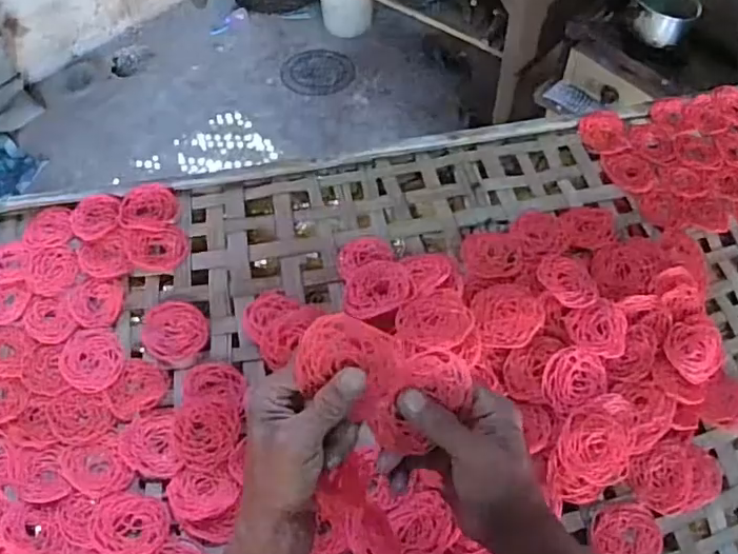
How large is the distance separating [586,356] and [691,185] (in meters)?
0.293

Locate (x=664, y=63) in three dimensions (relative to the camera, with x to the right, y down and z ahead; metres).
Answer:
(0.709, -0.474, 1.356)

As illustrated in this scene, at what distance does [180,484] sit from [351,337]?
0.827 feet

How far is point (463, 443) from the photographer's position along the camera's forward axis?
1.257ft

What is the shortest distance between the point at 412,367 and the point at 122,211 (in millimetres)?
424

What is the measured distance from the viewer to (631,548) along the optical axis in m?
0.496

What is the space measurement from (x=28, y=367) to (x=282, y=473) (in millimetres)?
338

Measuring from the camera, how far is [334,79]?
2.055 m

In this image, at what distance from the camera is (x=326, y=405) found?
386mm

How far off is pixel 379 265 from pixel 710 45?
1.186 meters

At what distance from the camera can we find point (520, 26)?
4.575 ft

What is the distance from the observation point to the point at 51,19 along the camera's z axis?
1906 millimetres

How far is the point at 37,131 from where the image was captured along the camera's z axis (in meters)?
1.930

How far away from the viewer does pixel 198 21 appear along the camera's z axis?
2.207 metres

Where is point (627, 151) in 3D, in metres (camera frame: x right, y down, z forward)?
(0.317, -0.142, 0.735)

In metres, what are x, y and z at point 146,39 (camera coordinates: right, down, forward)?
(-0.832, -0.860, 2.184)

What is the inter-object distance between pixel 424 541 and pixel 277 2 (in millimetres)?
2170

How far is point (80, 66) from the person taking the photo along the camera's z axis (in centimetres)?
209.0
